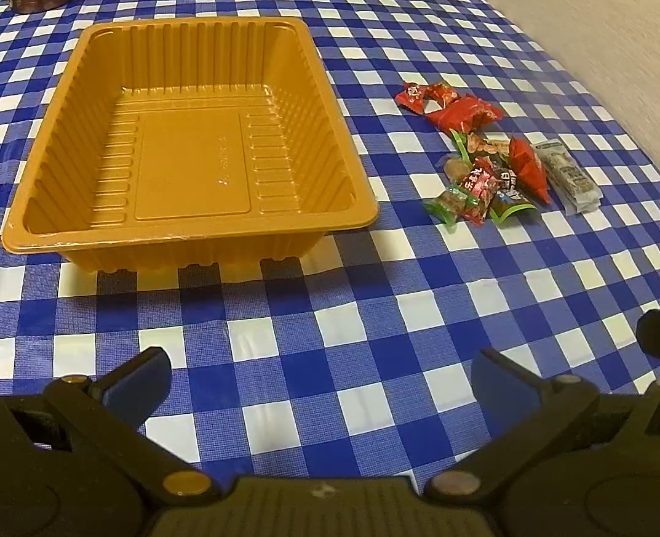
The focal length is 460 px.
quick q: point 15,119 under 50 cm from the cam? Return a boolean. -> True
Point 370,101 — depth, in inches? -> 17.4 in
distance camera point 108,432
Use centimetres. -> 7.1 cm
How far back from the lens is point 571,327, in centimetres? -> 31.2 cm
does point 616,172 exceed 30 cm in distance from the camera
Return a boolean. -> True
